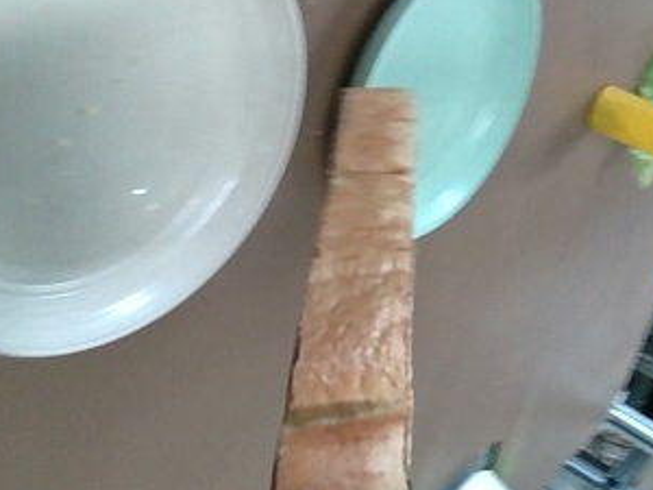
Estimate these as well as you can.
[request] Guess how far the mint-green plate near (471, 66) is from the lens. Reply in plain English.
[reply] The range from the camera to the mint-green plate near (471, 66) is 56.7 cm.
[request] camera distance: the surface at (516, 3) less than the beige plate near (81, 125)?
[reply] No.
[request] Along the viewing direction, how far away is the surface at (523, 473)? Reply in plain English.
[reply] The camera sees the surface at (523, 473) at a depth of 126.4 cm.
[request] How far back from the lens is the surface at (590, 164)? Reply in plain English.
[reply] The depth of the surface at (590, 164) is 86.9 cm.
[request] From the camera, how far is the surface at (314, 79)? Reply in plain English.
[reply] The camera sees the surface at (314, 79) at a depth of 45.9 cm.
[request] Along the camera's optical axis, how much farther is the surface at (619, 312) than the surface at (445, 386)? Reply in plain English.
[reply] Relative to the camera, the surface at (619, 312) is deeper than the surface at (445, 386) by 46.2 cm.
